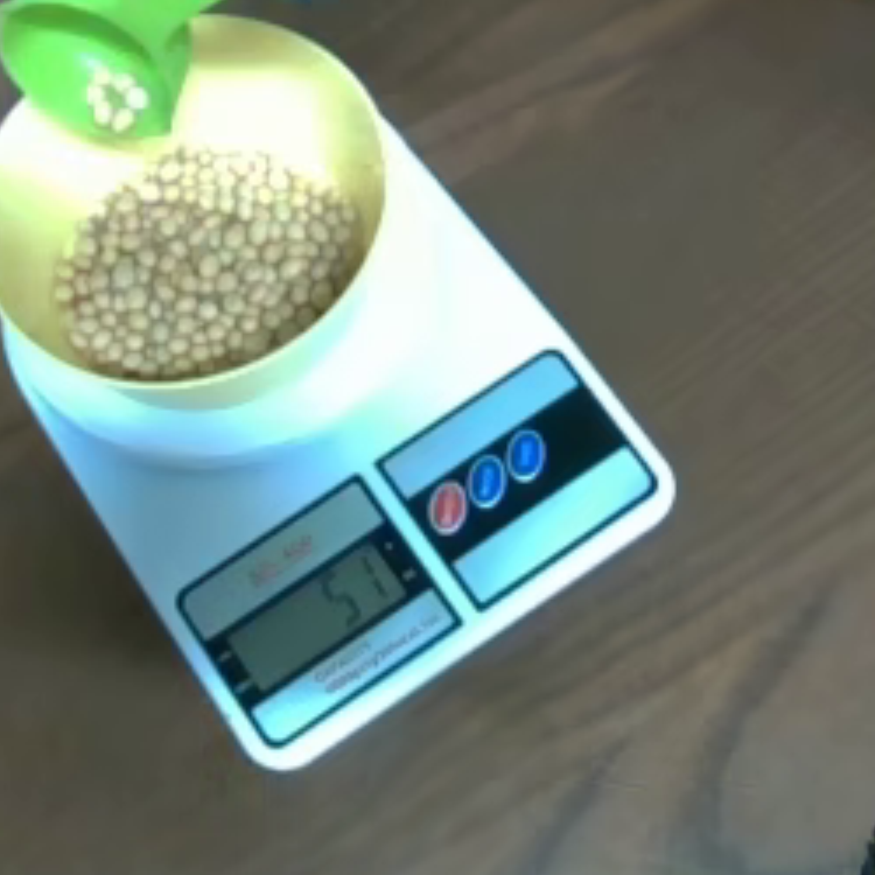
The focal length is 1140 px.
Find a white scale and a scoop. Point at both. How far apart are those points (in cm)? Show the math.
White scale: pixel (355, 516), depth ≈ 34.2 cm
Scoop: pixel (89, 26), depth ≈ 25.5 cm
Offset in the image plane ≈ 12.7 cm
Depth offset = 34.2 − 25.5 = 8.7 cm
Distance = √(offset in the image plane² + depth offset²) = √(12.7² + 8.7²) = 15.4 cm
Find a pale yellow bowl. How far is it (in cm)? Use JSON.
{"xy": [278, 99], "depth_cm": 34.3}
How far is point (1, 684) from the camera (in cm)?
35.9
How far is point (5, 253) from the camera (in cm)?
32.5
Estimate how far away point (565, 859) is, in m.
0.323
